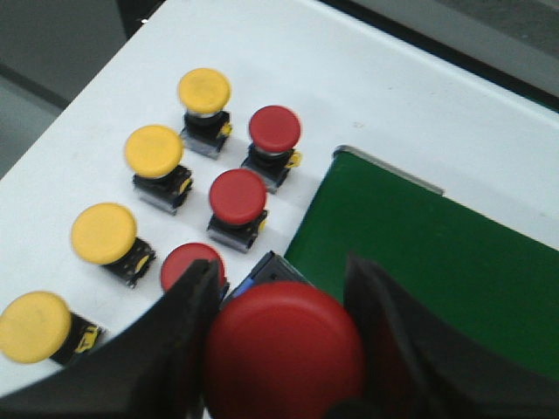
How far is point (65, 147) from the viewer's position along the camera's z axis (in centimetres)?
36.2

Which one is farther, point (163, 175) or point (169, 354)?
point (163, 175)

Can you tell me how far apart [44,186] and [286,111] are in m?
0.205

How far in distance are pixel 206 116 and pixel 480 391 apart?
11.02 inches

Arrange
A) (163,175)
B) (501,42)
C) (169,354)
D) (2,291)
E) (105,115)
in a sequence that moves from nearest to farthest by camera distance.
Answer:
(169,354), (163,175), (2,291), (105,115), (501,42)

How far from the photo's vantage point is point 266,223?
1.155ft

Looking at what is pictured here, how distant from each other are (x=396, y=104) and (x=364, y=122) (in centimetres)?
4.0

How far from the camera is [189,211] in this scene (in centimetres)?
35.0

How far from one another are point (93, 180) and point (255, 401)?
0.304 m

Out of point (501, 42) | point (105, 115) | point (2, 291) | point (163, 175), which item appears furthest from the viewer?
point (501, 42)

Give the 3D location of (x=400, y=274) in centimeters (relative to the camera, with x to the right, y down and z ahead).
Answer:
(7.7, 5.4, 27.6)

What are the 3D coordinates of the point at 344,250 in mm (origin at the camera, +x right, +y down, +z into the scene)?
(42, 39, 278)

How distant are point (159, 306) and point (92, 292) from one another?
10.15 inches

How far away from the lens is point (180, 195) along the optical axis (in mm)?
329

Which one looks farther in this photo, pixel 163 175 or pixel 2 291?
pixel 2 291

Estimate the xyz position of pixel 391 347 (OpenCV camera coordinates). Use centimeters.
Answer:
(2.2, 3.2, 8.6)

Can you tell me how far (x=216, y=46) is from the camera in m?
0.421

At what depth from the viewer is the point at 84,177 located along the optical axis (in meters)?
0.353

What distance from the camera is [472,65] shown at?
444 mm

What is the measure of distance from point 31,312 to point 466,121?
38.6 centimetres

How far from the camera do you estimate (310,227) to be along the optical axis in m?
0.283

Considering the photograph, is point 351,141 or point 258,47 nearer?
point 351,141

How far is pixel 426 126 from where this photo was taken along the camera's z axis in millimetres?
408
